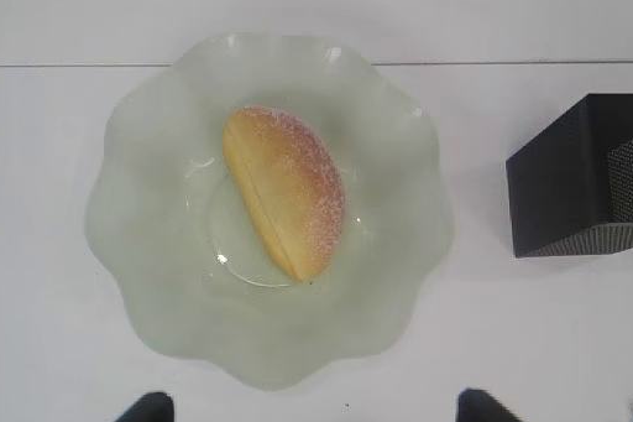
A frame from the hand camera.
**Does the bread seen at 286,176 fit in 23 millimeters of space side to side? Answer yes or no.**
No

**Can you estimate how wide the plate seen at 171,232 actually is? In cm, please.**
About 21.2 centimeters.

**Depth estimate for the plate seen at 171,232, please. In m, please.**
It's 0.400 meters away.

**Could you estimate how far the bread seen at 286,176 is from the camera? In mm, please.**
The camera is 359 millimeters from the bread seen at 286,176.

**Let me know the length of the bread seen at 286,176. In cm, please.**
Around 10.8 centimeters long.

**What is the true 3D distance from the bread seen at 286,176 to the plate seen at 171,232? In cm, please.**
9.2 centimeters or so.

